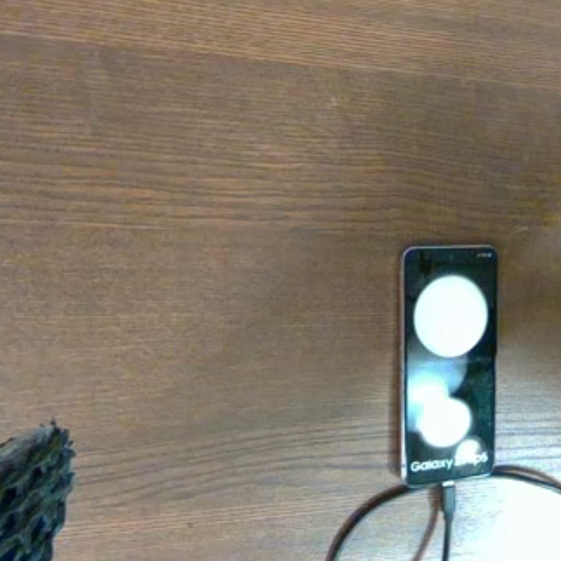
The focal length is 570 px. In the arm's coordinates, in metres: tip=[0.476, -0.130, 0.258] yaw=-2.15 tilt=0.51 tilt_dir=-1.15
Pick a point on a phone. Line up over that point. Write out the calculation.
Phone: at (450, 273)
Going straight down, the gripper lands at: (214, 309)
Error right in the picture ≈ 0.156 m
Error up in the picture ≈ 0.023 m
Picture right, in the arm's axes = (cos(yaw), sin(yaw)) = (cos(-2.15), sin(-2.15)) = (-0.547, -0.837)
Picture up, in the arm's axes = (-sin(yaw), cos(yaw)) = (0.837, -0.547)
Move = error right × picture right + error up × picture up = 0.156 × (-0.547, -0.837) + 0.023 × (0.837, -0.547) = (-0.066, -0.143) m
New position = tip + move = (0.476, -0.130) + (-0.066, -0.143) = (0.410, -0.273) m
Length of the move = √((-0.066)² + (-0.143)²) = 0.157 m
Lined up before the move (within 0.02 m)? 0.157 ≥ 0.02, so no
